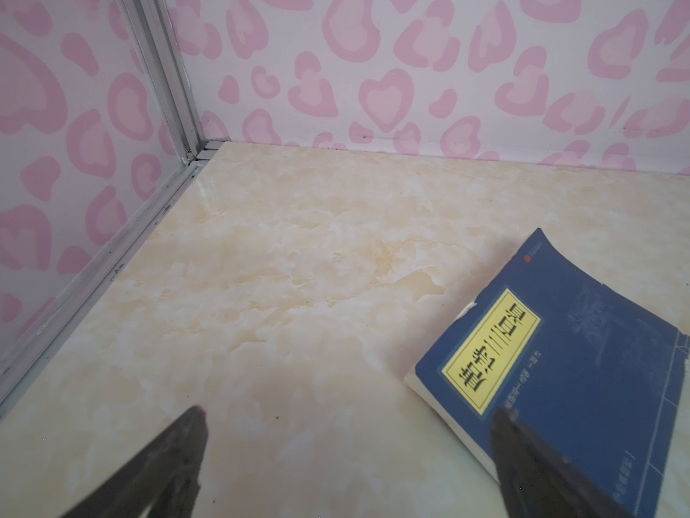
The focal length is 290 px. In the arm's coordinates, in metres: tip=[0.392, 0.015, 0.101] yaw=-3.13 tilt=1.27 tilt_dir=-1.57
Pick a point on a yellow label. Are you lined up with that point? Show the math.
Yellow label: at (476, 369)
Where the gripper would land if lowered vertically: (338, 490)
Gap right in the picture ≈ 0.086 m
Gap up in the picture ≈ 0.052 m
Picture right, in the arm's axes = (cos(yaw), sin(yaw)) = (cos(-3.13), sin(-3.13)) = (-1.000, -0.012)
Picture up, in the arm's axes = (-sin(yaw), cos(yaw)) = (0.012, -1.000)
Move = gap right × picture right + gap up × picture up = 0.086 × (-1.000, -0.012) + 0.052 × (0.012, -1.000) = (-0.085, -0.053) m
New position = tip + move = (0.392, 0.015) + (-0.085, -0.053) = (0.307, -0.038) m
Distance to move = √((-0.085)² + (-0.053)²) = 0.100 m
Lined up (within 0.02 m)? 0.100 ≥ 0.02, so no
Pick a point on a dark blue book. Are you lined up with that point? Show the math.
Dark blue book: at (552, 349)
Where the gripper would land if lowered vertically: (338, 490)
Gap right in the picture ≈ 0.147 m
Gap up in the picture ≈ 0.068 m
Picture right, in the arm's axes = (cos(yaw), sin(yaw)) = (cos(-3.13), sin(-3.13)) = (-1.000, -0.012)
Picture up, in the arm's axes = (-sin(yaw), cos(yaw)) = (0.012, -1.000)
Move = gap right × picture right + gap up × picture up = 0.147 × (-1.000, -0.012) + 0.068 × (0.012, -1.000) = (-0.146, -0.070) m
New position = tip + move = (0.392, 0.015) + (-0.146, -0.070) = (0.246, -0.055) m
Distance to move = √((-0.146)² + (-0.070)²) = 0.162 m
Lined up (within 0.02 m)? 0.162 ≥ 0.02, so no
